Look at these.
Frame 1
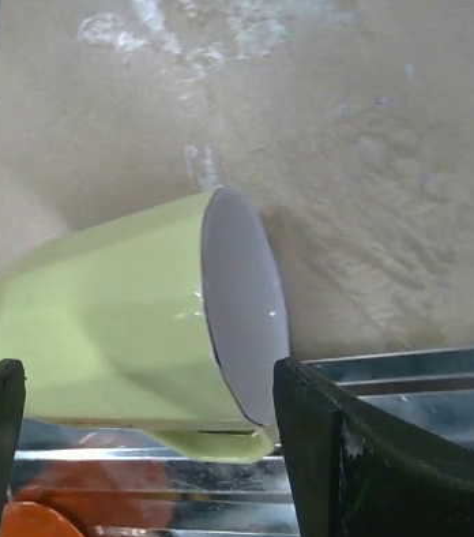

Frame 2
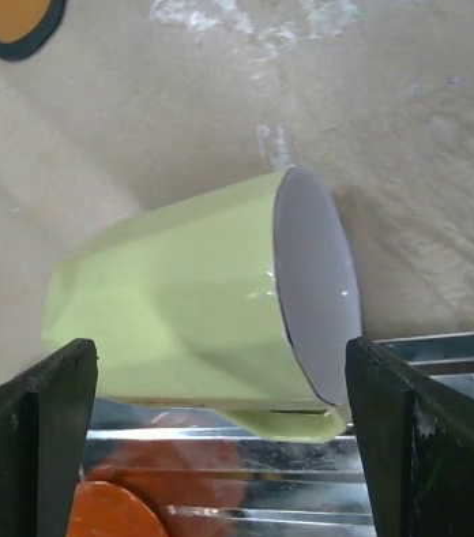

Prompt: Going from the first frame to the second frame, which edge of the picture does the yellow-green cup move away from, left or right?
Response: left

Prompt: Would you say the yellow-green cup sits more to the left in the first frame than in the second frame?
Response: yes

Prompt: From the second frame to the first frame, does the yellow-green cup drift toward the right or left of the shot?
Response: left

